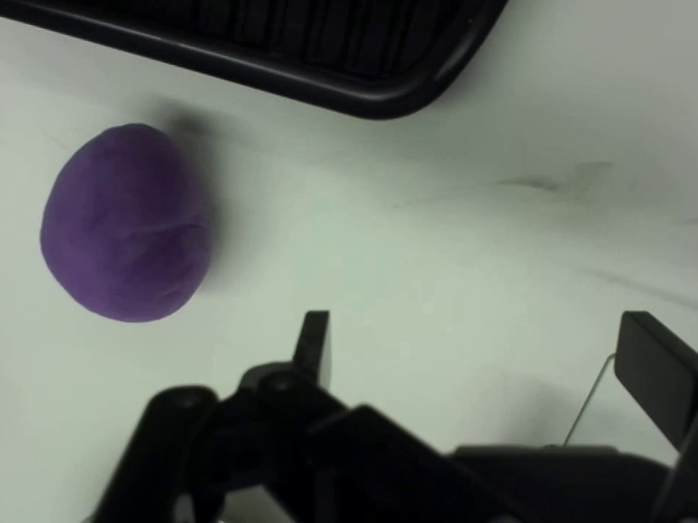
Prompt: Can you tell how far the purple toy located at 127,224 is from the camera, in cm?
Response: About 21.1 centimetres.

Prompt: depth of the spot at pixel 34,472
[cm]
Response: I'd estimate 35.2 centimetres.

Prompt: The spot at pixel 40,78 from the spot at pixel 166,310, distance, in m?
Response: Around 0.139 metres, point to point.

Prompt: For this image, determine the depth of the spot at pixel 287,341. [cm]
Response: Roughly 27.4 centimetres.

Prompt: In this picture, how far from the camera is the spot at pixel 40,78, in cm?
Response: Roughly 27.2 centimetres.

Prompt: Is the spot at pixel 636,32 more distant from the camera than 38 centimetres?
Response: no

